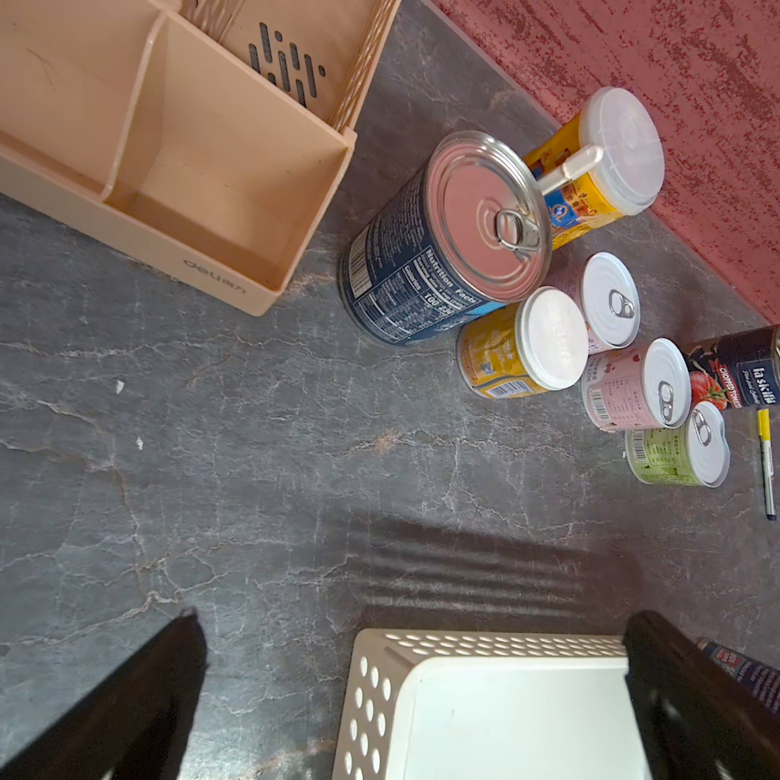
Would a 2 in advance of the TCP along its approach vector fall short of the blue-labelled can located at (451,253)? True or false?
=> true
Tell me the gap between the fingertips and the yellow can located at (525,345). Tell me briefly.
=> Roughly 8.5 in.
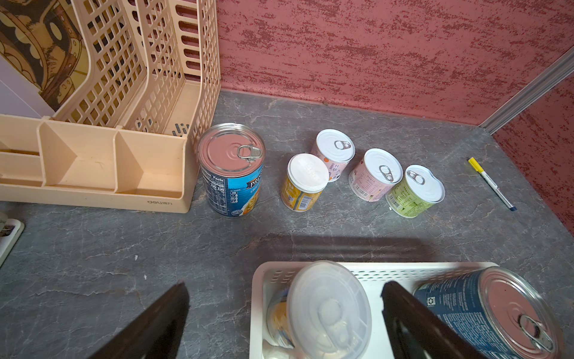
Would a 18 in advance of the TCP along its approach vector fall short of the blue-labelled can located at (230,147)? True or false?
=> false
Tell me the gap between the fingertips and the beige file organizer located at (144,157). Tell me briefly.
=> Roughly 11.8 in.
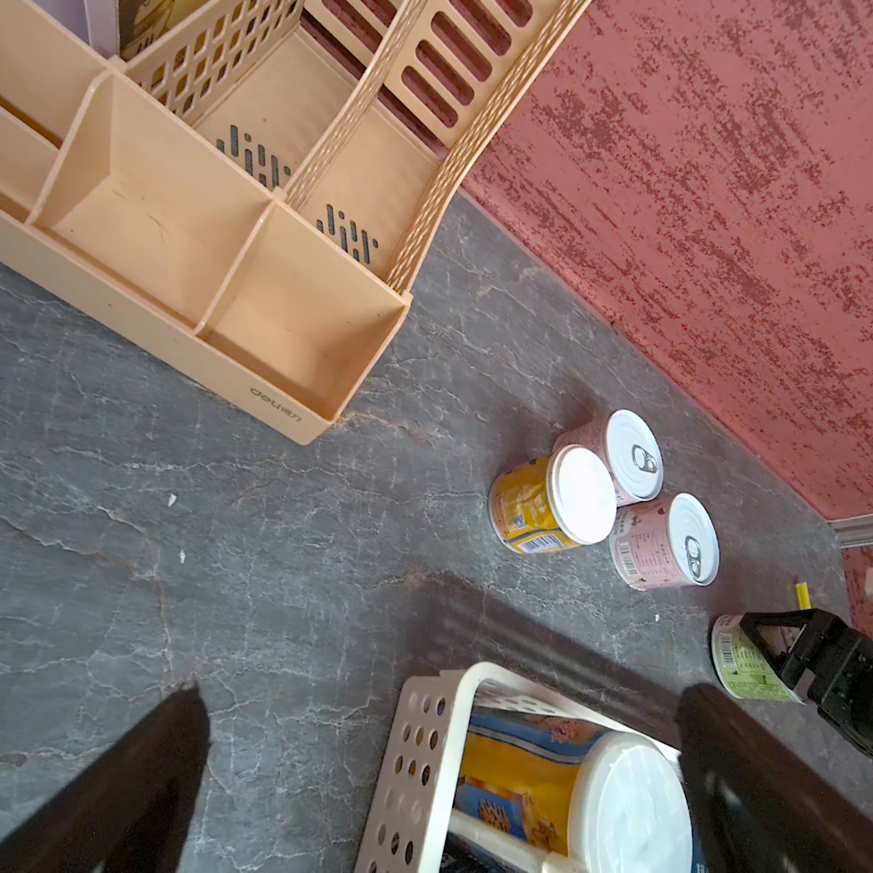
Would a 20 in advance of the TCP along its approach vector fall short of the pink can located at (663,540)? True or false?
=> false
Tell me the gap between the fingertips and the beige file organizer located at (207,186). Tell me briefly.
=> Roughly 10.0 in.
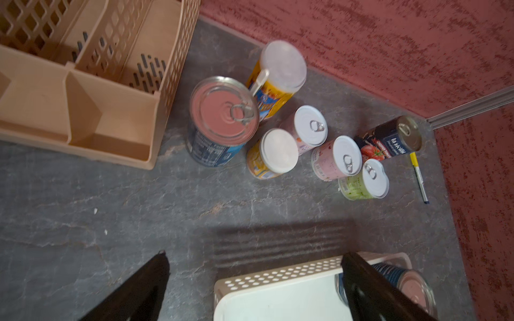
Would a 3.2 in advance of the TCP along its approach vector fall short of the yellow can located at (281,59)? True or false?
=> true
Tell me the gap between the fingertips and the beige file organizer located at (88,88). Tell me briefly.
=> Roughly 9.8 in.
